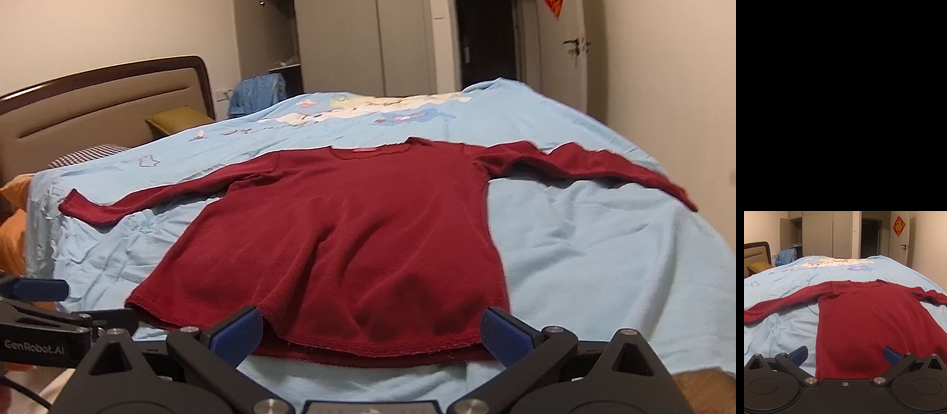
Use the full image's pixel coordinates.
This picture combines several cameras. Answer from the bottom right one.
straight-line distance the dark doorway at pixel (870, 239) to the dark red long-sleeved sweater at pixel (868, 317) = 456.2 cm
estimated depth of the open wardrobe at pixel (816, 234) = 246.2 cm
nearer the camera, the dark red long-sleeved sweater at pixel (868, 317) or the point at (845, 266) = the dark red long-sleeved sweater at pixel (868, 317)
